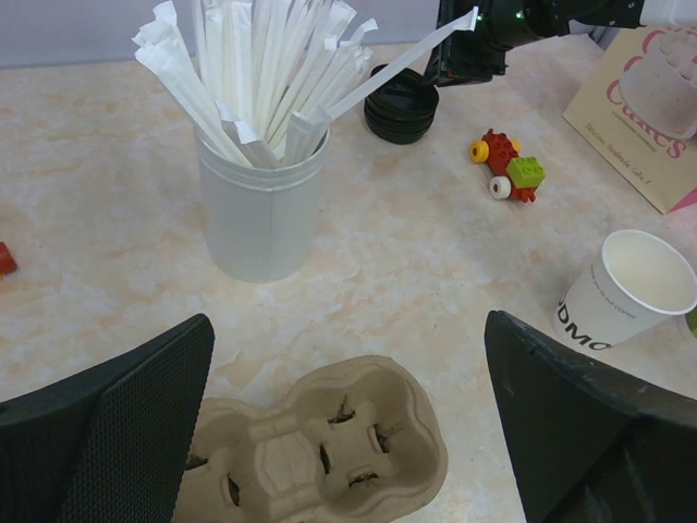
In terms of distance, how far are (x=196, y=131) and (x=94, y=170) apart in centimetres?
23.3

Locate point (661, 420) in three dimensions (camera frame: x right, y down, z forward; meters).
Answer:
(0.044, 0.023, 0.066)

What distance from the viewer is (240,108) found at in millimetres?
366

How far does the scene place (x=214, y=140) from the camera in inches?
13.38

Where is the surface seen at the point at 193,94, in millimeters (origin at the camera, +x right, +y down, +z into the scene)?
(-105, -113, 317)

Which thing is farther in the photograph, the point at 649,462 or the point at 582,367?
the point at 582,367

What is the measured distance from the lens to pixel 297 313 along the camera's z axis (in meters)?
0.447

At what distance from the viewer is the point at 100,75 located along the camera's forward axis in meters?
0.593

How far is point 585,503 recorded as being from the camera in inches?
3.39

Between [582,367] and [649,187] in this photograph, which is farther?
[649,187]

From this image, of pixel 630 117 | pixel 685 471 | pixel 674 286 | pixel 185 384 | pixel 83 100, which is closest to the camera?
pixel 685 471

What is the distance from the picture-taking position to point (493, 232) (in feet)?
1.808

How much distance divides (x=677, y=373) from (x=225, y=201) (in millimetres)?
479

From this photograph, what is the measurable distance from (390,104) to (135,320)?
14.88 inches

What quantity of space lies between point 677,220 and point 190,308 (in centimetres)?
62.2

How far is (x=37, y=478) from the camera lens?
0.065 m

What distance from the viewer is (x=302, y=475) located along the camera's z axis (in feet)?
0.953

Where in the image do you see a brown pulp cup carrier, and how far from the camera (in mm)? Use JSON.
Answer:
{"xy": [337, 436], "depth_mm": 348}
